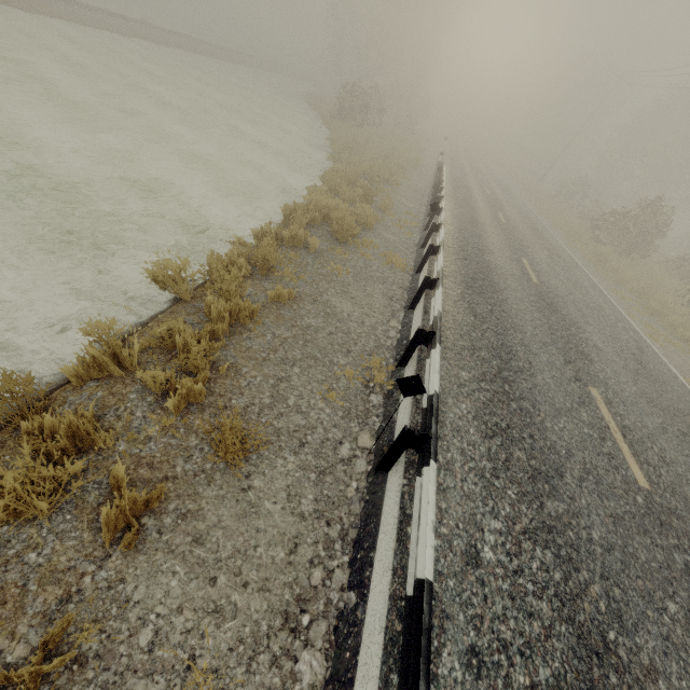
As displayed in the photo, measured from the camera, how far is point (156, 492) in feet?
9.33

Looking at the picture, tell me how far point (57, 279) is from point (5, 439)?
332 centimetres

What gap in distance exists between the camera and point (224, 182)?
11.1m

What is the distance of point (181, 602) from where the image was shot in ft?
8.57

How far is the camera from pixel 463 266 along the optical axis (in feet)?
32.7

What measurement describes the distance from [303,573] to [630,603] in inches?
131

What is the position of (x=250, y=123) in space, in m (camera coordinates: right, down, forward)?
(-5.30, -12.45, 19.39)

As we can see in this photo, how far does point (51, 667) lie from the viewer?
210 centimetres

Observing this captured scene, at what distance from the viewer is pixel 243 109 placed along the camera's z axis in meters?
21.8

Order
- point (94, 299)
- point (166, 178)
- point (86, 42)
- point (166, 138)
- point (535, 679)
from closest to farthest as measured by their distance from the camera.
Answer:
point (535, 679), point (94, 299), point (166, 178), point (166, 138), point (86, 42)

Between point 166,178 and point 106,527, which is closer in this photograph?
point 106,527

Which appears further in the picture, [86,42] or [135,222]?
[86,42]

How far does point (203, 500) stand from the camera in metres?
3.20

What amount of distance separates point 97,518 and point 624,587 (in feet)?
16.9

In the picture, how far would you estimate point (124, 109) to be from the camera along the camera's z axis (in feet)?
45.8

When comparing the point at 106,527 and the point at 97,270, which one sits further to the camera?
the point at 97,270

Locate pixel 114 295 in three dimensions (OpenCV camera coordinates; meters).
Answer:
(-3.71, -0.79, 5.55)

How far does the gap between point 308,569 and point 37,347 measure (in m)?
4.32

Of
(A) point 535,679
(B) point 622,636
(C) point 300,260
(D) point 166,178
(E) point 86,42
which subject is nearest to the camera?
(A) point 535,679

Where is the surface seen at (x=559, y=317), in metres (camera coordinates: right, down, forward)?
(5.66, -0.73, 9.12)

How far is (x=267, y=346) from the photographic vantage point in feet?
16.7

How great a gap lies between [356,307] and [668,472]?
572cm

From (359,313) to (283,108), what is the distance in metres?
28.1
